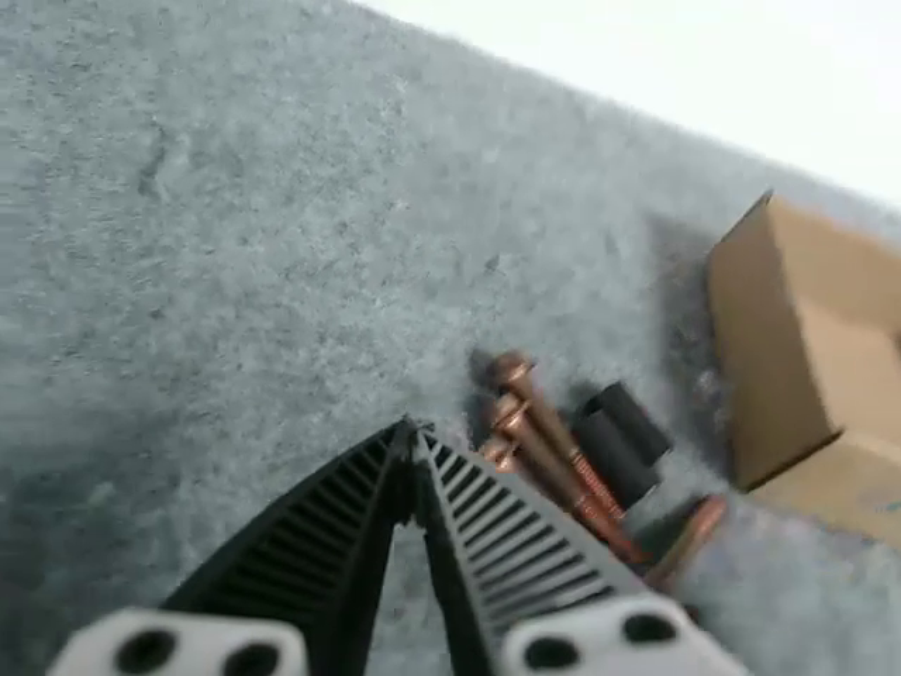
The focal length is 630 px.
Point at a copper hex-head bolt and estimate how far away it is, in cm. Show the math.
Pixel: (549, 468)
Edges: (497, 400), (632, 562)
Span in the image = √((632 − 497)² + (562 − 400)²) = 211 px
Real span ≈ 6.6 cm
Depth = focal length × real span ÷ span in the image = 630 × 6.6 ÷ 211 = 19.7 cm
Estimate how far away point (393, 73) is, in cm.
33.5
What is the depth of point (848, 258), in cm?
31.5
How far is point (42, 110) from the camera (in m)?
0.231
